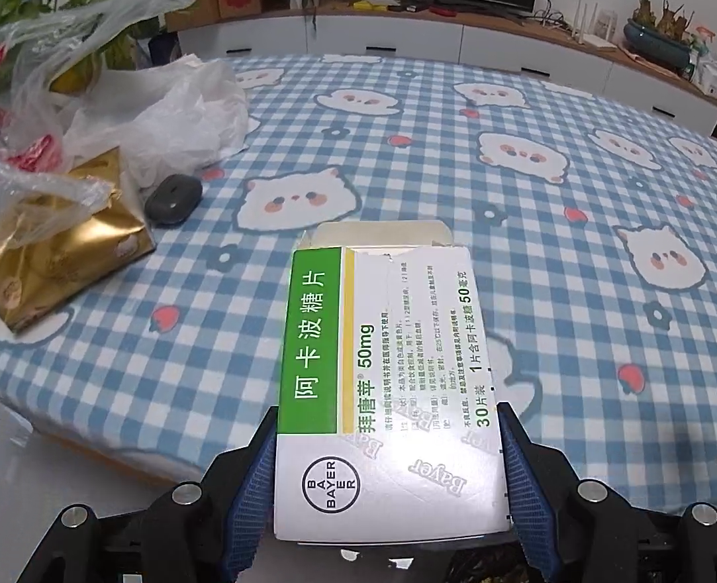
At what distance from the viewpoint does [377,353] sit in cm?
11.3

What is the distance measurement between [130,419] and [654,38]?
71.94 inches

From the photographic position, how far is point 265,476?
9.2 centimetres

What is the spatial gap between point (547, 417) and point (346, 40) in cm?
149.3

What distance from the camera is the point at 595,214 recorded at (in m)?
0.331

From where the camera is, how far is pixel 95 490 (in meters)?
0.593

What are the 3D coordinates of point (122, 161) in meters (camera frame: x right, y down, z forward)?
(-0.200, -0.112, 0.290)

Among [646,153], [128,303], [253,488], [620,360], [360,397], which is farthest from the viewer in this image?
[646,153]

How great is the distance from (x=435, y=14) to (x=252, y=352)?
1435 mm

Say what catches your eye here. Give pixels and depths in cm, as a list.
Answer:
- white box [385, 386]: 10.8 cm

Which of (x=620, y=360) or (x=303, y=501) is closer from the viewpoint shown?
(x=303, y=501)

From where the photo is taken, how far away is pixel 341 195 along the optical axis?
1.121 ft

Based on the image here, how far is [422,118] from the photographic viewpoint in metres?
0.432

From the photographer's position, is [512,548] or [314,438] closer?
[314,438]

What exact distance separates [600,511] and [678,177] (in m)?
0.526

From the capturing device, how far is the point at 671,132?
1.559 ft

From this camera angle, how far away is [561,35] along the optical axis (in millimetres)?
1163

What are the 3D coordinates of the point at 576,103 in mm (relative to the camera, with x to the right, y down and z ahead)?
(313, -283, 493)
